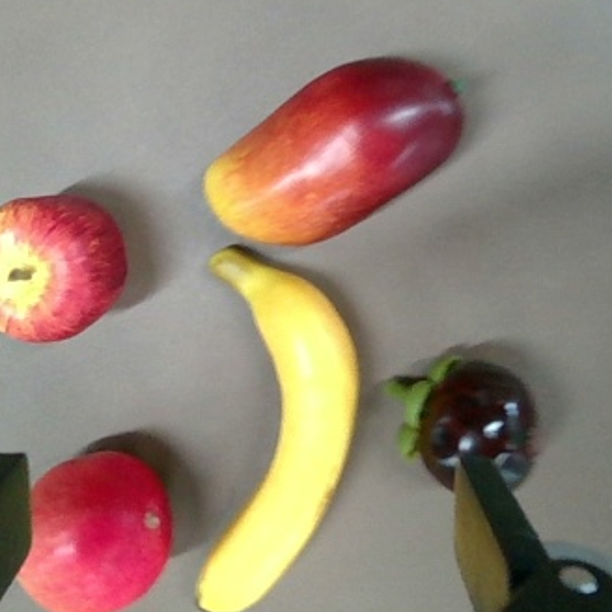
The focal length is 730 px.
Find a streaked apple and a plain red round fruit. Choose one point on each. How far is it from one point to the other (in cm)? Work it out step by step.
Streaked apple: pixel (43, 269), depth ~ 32.7 cm
Plain red round fruit: pixel (99, 532), depth ~ 33.9 cm
Gap across the image ~ 12.7 cm
Depth gap = 33.9 - 32.7 = 1.2 cm
Total distance = sqrt(gap across the image**2 + depth gap**2) = sqrt(12.7**2 + 1.2**2) = 12.8 cm
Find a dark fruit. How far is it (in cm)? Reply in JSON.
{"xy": [474, 422], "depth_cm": 31.7}
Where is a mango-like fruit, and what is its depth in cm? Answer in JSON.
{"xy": [334, 150], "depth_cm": 30.6}
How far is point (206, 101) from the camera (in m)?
0.37
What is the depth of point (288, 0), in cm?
35.4
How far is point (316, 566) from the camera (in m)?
0.39
